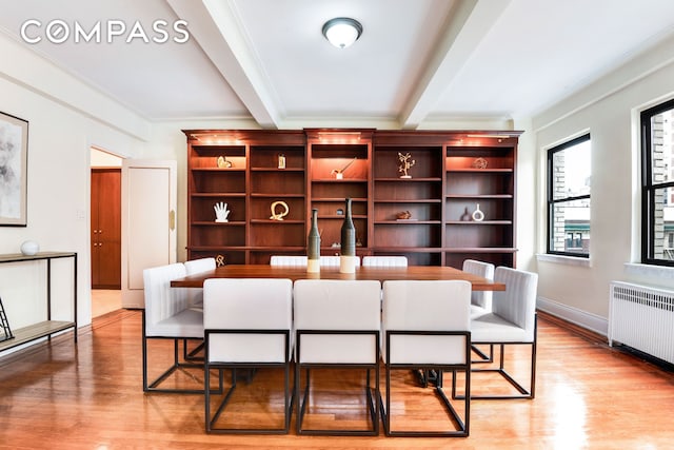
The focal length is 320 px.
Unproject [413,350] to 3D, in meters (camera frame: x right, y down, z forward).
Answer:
(0.41, 0.68, 1.73)

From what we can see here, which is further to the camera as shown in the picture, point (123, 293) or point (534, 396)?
point (123, 293)

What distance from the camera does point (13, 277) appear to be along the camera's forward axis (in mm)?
2900

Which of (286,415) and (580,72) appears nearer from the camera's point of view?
(286,415)

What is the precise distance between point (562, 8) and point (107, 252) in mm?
6946

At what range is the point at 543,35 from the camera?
258 cm

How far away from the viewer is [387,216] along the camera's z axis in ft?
15.2

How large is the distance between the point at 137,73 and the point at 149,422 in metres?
3.19

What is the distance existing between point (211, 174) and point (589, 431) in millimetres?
4712

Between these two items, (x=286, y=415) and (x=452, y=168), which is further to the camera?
(x=452, y=168)

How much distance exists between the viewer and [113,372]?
8.16 ft

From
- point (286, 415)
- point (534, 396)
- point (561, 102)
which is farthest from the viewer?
point (561, 102)

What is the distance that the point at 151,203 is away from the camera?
4.38 meters

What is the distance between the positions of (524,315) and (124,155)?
493 centimetres

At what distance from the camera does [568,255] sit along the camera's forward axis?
4055mm

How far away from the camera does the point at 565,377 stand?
241 centimetres

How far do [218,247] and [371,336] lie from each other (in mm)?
3174

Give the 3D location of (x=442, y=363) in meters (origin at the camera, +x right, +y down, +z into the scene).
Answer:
(0.57, 0.75, 1.73)

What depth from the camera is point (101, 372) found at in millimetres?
2490

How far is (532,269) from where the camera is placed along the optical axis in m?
4.63

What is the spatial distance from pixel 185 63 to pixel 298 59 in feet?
3.54

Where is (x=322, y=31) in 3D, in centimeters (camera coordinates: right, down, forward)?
(-11, -154, 253)

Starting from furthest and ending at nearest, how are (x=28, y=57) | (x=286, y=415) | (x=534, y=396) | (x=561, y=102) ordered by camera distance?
(x=561, y=102), (x=28, y=57), (x=534, y=396), (x=286, y=415)
